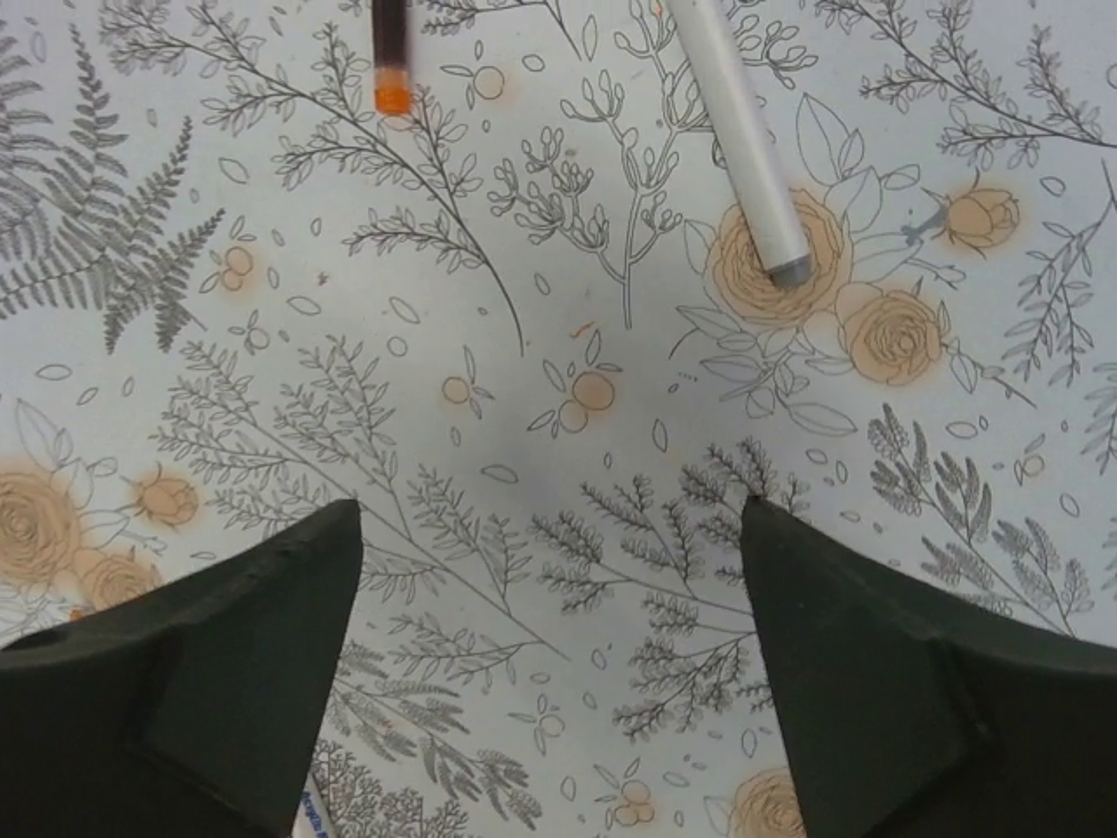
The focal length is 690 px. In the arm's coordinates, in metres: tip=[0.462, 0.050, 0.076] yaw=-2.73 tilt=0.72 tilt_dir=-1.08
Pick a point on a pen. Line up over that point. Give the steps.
Pen: pixel (704, 30)
Going straight down, the gripper lands at: (571, 457)
Gap right in the picture: about 0.037 m
Gap up in the picture: about 0.120 m
Picture right, in the arm's axes = (cos(yaw), sin(yaw)) = (cos(-2.73), sin(-2.73)) = (-0.916, -0.400)
Picture up, in the arm's axes = (-sin(yaw), cos(yaw)) = (0.400, -0.916)
Move = gap right * picture right + gap up * picture up = 0.037 * (-0.916, -0.400) + 0.120 * (0.400, -0.916) = (0.014, -0.125) m
New position = tip + move = (0.462, 0.050) + (0.014, -0.125) = (0.476, -0.075) m
Distance to move = sqrt(0.014^2 + (-0.125)^2) = 0.126 m
Lined up to begin with (within 0.02 m)? 0.126 >= 0.02, so no
